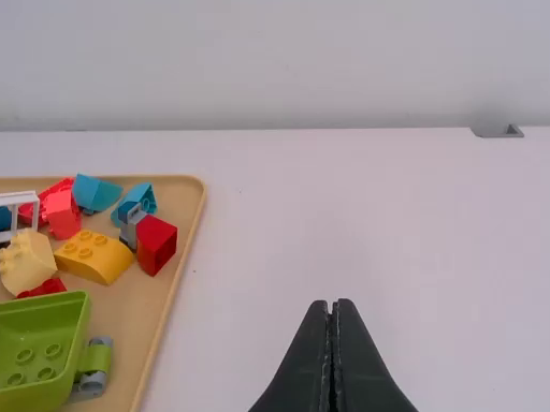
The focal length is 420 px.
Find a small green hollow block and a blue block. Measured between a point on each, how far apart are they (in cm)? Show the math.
Small green hollow block: at (29, 339), depth ≈ 27.2 cm
Blue block: at (96, 194), depth ≈ 40.3 cm
Difference across the image ≈ 9.2 cm
Depth difference = 40.3 - 27.2 = 13.1 cm
Total distance = sqrt(difference across the image^2 + depth difference^2) = sqrt(9.2^2 + 13.1^2) = 16.0 cm
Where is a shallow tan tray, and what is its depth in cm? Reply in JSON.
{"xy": [129, 312], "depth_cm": 31.5}
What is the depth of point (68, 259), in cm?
33.5
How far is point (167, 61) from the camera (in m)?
0.53
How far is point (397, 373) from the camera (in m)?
0.28
